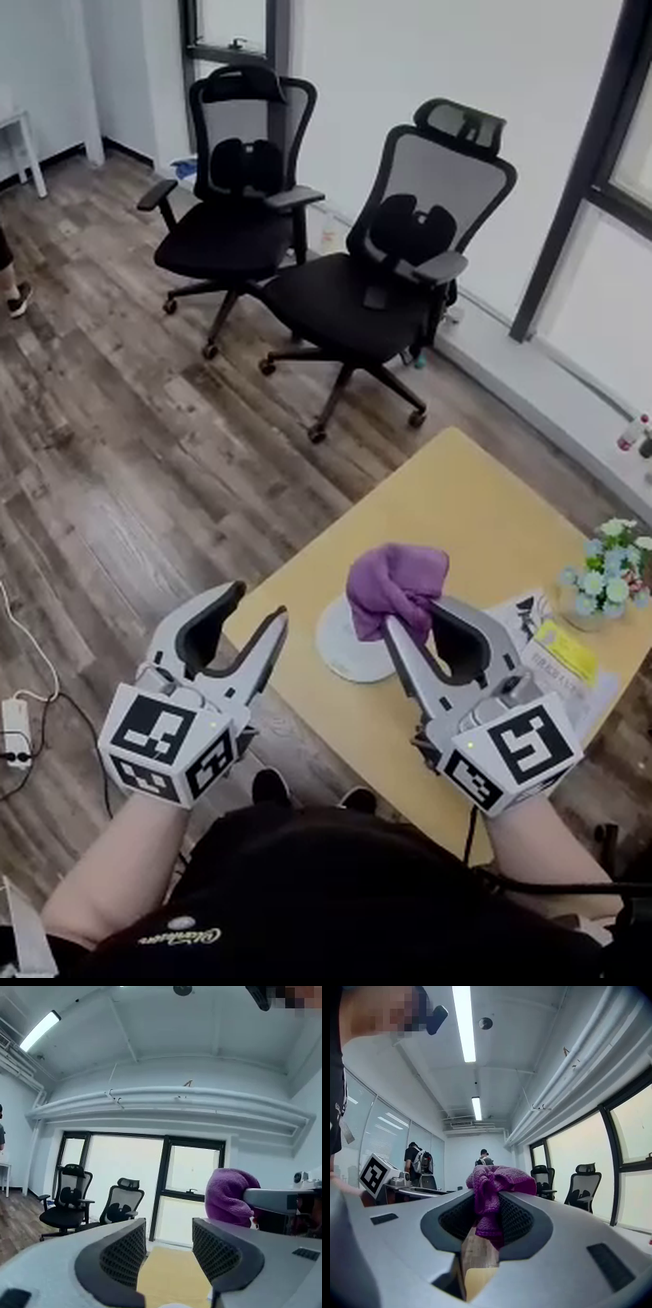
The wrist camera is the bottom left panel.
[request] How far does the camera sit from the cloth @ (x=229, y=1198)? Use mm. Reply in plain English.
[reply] From where the picture was taken, the cloth @ (x=229, y=1198) is about 126 millimetres away.
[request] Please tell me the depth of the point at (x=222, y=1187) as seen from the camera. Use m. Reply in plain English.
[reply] The point at (x=222, y=1187) appears at a camera distance of 0.135 metres.
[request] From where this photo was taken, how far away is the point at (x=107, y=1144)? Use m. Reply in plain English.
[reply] Along the camera's viewing axis, the point at (x=107, y=1144) is 2.265 metres out.
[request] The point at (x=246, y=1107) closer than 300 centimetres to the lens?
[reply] yes
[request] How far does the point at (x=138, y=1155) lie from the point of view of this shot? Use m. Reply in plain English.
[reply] The depth of the point at (x=138, y=1155) is 2.036 metres.
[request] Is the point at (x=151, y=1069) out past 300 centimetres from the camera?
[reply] no
